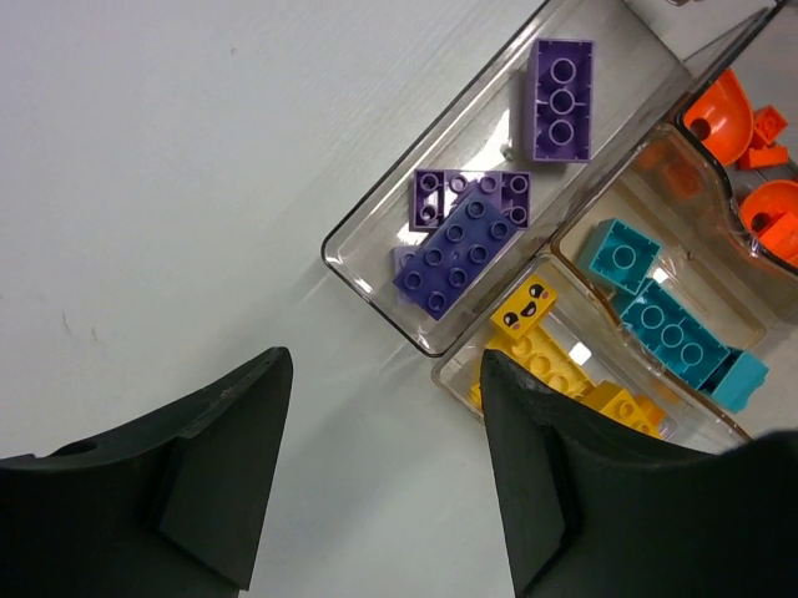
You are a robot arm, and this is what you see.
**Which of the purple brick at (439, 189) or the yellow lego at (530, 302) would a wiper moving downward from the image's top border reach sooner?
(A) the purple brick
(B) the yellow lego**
(A)

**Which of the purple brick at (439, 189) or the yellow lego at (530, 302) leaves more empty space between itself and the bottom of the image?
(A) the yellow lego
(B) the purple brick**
(B)

